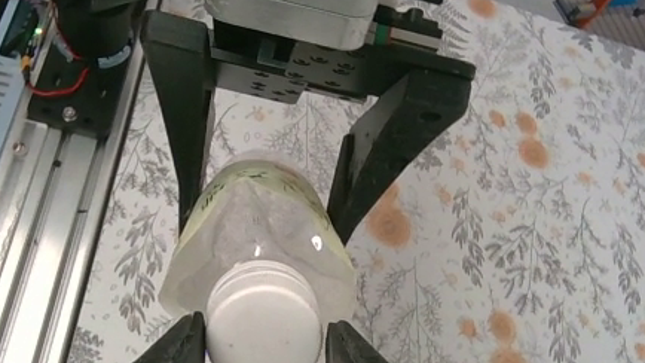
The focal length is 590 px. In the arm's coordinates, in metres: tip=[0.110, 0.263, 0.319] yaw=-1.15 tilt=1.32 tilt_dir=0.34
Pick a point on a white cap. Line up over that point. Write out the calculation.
White cap: at (263, 323)
Spot straight below the gripper: (265, 333)
Offset right in the picture: about -0.002 m
Offset up in the picture: about 0.001 m
Picture right, in the arm's axes = (cos(yaw), sin(yaw)) = (cos(-1.15), sin(-1.15)) = (0.408, -0.913)
Picture up, in the arm's axes = (-sin(yaw), cos(yaw)) = (0.913, 0.408)
Move = offset right * picture right + offset up * picture up = -0.002 * (0.408, -0.913) + 0.001 * (0.913, 0.408) = (0.000, 0.002) m
Target = tip + move = (0.110, 0.263) + (0.000, 0.002) = (0.110, 0.265) m
Distance to move = sqrt(0.000^2 + 0.002^2) = 0.002 m
Lined up before moving (within 0.02 m)? 0.002 < 0.02, so yes
